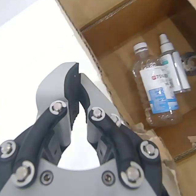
The depth at the spray bottle near (173,65) is 32 cm.
The distance from the spot at (159,97) to the spray bottle near (173,65) is 8 cm.
Measured from the camera, the farther of the spot at (89,26) and the spot at (159,97) is the spot at (159,97).
Subtracting the depth of the spot at (15,152) from that of the spot at (188,114) gives 26 cm.
Comparing the spot at (163,60) and the spot at (114,7), the more distant object is the spot at (163,60).
The picture puts the spot at (17,129) at a depth of 41 cm.
